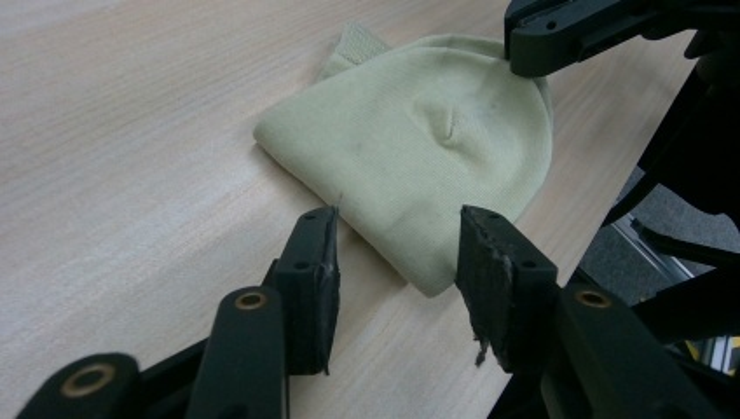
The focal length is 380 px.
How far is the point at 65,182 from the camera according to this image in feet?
0.35

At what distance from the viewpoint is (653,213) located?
43.76 inches

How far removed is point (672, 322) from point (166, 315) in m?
0.47

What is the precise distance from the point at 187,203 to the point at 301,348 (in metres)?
0.07

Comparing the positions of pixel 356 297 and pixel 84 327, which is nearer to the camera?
pixel 84 327

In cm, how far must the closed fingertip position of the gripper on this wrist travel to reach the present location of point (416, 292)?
2.9

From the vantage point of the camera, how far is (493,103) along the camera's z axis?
0.15m

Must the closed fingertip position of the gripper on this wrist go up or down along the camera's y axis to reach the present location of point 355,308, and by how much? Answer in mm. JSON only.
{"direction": "down", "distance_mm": 24}

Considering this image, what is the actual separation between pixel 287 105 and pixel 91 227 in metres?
0.07

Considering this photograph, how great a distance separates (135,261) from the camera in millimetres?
106

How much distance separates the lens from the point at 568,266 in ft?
0.53

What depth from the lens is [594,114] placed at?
0.21m

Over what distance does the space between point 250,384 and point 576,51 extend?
13.8 cm

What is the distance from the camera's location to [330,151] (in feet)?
0.41

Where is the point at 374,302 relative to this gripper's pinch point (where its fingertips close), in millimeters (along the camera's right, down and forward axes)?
(-8, 23, 12)

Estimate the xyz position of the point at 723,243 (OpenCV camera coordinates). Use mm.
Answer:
(1079, 103, 1149)

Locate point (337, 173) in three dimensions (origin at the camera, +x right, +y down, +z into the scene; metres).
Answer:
(-0.010, -0.011, 0.121)

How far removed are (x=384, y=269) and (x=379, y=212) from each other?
0.03 metres

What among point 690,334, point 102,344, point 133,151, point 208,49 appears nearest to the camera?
point 102,344

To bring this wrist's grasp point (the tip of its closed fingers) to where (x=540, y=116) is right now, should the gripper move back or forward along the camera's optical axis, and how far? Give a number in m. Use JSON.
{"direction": "forward", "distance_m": 0.030}

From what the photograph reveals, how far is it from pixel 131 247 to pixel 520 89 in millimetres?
146

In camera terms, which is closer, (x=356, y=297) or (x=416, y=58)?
(x=356, y=297)

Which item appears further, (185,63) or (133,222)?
(185,63)

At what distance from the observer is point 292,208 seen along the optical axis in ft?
0.42

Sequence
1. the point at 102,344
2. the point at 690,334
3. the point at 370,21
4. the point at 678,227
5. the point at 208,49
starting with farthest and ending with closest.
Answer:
the point at 678,227 > the point at 690,334 > the point at 370,21 > the point at 208,49 > the point at 102,344

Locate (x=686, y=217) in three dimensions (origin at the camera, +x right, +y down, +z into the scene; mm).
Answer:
(972, 23, 1154)

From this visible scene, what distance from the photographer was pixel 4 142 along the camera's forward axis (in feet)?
0.35
